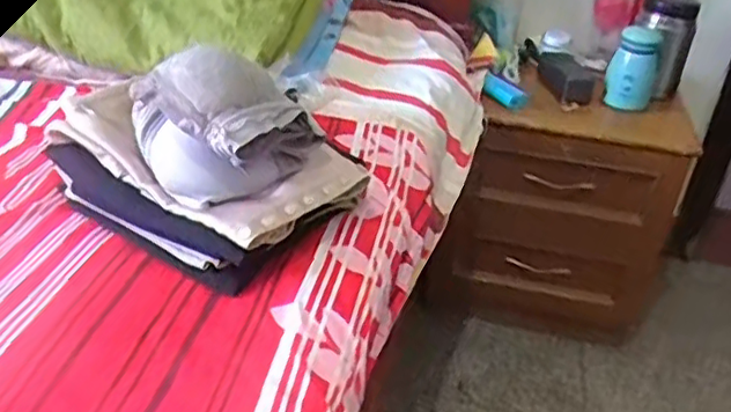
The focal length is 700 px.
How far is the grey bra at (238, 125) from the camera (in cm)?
71.2
